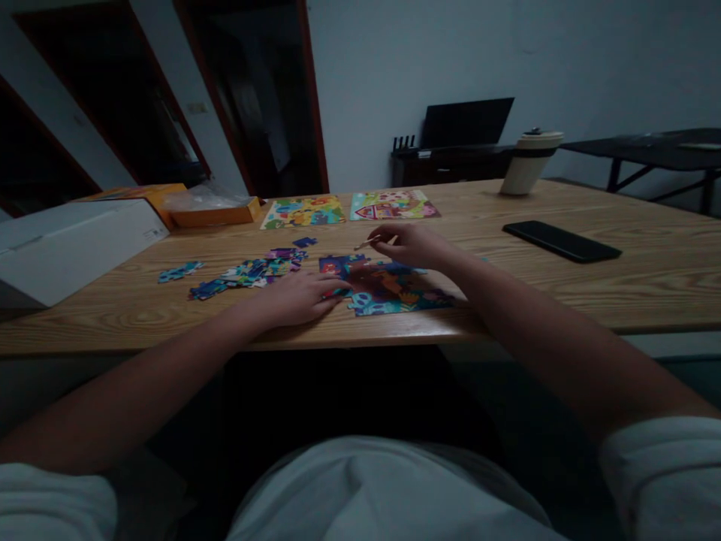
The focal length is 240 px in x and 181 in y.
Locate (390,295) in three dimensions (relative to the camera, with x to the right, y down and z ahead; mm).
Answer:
(43, 49, 367)

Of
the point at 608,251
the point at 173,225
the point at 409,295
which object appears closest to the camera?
the point at 409,295

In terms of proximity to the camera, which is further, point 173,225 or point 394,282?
point 173,225

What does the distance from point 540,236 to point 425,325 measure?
1.218ft

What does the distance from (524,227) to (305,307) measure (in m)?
0.518

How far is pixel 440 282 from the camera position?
395 mm

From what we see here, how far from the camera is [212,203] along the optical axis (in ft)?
1.794

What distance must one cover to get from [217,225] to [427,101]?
8.083 ft

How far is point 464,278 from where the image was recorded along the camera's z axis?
1.000 ft

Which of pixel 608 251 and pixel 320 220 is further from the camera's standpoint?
pixel 320 220

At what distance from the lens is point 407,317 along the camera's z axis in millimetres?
333

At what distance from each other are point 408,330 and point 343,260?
211 mm

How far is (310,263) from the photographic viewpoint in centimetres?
44.9

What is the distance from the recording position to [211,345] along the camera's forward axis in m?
0.238

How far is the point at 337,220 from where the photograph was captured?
2.069 feet

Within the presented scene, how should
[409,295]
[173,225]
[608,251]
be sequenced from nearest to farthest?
1. [409,295]
2. [608,251]
3. [173,225]

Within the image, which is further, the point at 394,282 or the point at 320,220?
the point at 320,220

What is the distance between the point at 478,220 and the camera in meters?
0.598

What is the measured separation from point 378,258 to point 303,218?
0.317m

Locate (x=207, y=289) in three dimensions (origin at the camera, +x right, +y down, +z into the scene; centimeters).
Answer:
(-26.1, 4.4, 37.6)

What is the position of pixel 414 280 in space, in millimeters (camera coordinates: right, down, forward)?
(85, 21, 400)

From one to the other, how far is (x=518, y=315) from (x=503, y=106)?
286.1 centimetres

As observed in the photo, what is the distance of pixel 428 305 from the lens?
35.1cm
